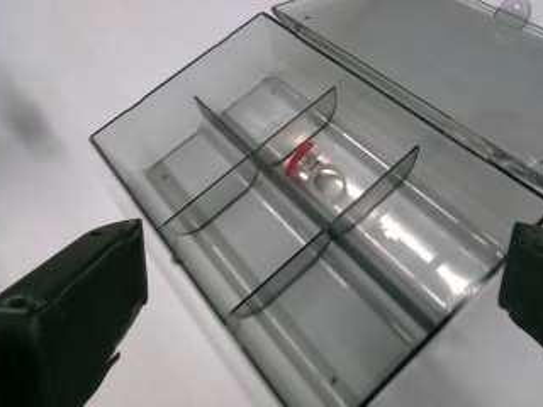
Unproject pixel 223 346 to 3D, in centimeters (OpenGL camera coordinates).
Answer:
(-2.3, -7.0, -18.1)

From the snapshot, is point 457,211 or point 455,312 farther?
point 457,211

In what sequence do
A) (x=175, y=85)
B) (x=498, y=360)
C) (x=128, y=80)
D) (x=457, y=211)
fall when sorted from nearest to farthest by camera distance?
(x=498, y=360)
(x=457, y=211)
(x=175, y=85)
(x=128, y=80)

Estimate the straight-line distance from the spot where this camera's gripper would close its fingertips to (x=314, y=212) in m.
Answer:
0.080

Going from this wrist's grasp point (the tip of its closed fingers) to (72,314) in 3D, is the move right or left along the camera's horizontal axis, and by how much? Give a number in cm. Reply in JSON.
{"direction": "left", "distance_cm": 4.6}

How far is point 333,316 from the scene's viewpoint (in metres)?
0.174

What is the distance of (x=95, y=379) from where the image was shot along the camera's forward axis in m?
0.069

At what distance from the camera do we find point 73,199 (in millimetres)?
246

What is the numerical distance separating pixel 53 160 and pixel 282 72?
17.3 centimetres

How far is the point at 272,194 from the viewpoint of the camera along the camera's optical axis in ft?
0.687

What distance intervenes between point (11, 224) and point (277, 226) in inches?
7.15

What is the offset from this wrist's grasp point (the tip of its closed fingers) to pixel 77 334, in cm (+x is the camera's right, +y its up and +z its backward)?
(-4.6, -1.6, 4.8)

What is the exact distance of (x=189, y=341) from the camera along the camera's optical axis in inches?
7.32

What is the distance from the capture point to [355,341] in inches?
6.58

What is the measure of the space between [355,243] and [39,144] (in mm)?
240

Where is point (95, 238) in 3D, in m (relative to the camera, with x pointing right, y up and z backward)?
(-0.036, -0.007, -0.078)

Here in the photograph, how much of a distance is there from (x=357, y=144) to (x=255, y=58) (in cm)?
8.7

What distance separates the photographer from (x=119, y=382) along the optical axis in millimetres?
185

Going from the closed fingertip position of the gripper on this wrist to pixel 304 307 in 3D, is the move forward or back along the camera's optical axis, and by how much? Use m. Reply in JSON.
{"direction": "forward", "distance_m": 0.067}

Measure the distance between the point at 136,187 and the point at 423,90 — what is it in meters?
0.188

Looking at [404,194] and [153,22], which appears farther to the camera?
[153,22]

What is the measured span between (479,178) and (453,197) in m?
0.025

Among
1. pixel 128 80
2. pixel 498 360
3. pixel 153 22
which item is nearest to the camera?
pixel 498 360

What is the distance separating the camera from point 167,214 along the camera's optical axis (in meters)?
0.223

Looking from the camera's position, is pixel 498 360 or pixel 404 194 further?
pixel 404 194

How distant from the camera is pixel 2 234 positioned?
246mm

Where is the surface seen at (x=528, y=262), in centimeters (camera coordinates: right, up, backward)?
(5.5, -1.3, -7.7)
